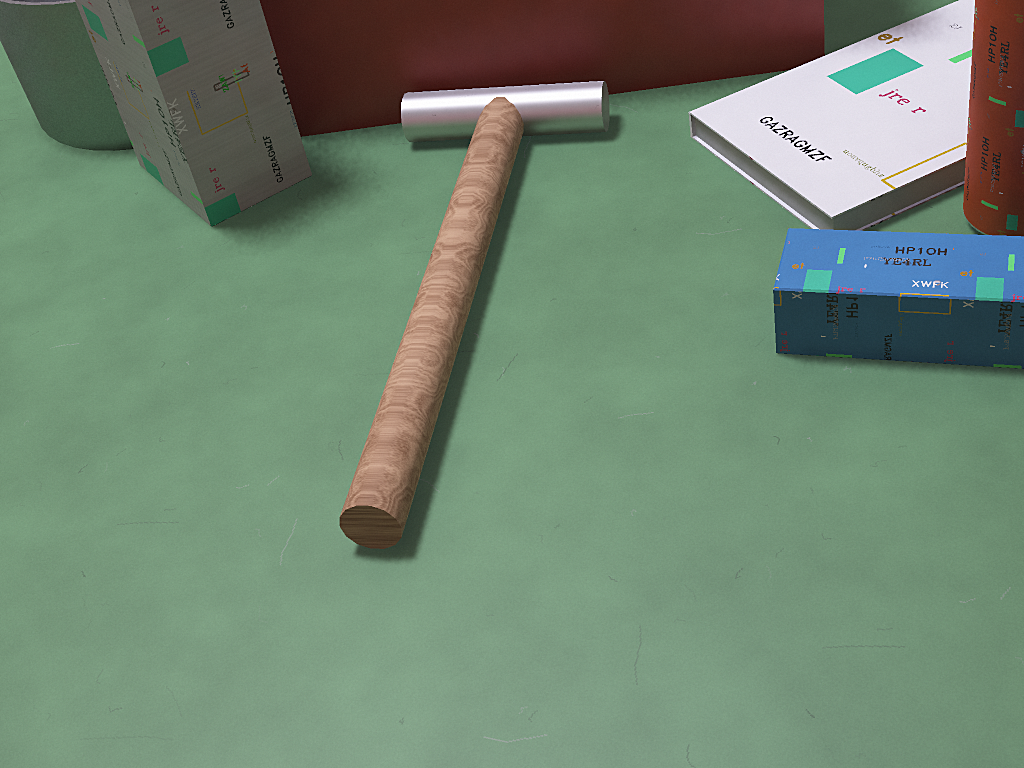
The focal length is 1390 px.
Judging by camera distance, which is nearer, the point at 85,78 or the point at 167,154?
the point at 167,154

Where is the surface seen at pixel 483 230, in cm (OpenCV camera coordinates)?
(-1.4, -7.3, 66.4)

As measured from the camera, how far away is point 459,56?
2.508 ft

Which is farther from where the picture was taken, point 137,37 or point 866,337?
point 137,37

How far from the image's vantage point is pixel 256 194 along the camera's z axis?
29.47 inches

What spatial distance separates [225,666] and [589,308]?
233 millimetres

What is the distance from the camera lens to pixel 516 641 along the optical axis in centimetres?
50.0

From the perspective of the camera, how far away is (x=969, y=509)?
1.678ft

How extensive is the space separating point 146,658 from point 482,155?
30.9 centimetres

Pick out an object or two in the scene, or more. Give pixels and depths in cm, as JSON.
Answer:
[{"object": "hammer", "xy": [451, 278], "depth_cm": 63.0}]

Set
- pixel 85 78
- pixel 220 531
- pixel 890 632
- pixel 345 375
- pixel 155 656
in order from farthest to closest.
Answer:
pixel 85 78 > pixel 345 375 > pixel 220 531 > pixel 155 656 > pixel 890 632

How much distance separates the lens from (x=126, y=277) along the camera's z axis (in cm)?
71.9

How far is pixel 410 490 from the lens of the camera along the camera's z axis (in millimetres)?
545

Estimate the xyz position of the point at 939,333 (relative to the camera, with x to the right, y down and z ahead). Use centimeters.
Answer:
(17.2, -2.0, 56.1)

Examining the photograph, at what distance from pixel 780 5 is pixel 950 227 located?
0.576 feet

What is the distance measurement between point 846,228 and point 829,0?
235 millimetres

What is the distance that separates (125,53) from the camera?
0.708 meters

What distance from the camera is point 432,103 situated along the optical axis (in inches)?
29.65
